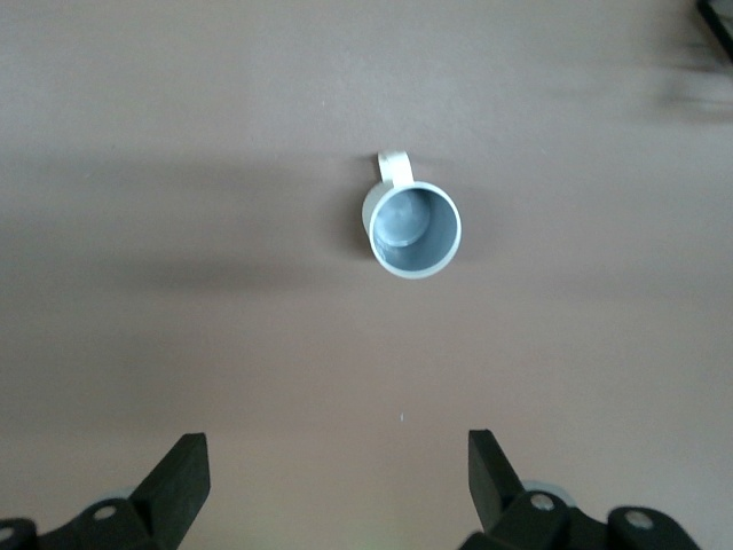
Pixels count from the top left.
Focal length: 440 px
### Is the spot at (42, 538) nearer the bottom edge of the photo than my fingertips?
Yes.

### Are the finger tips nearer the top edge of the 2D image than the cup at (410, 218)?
No.

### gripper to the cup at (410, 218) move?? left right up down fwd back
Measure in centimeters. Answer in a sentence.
Relative to the gripper's fingertips, the cup at (410, 218) is positioned 5.8 centimeters right, 8.5 centimeters up and 32.4 centimeters forward.

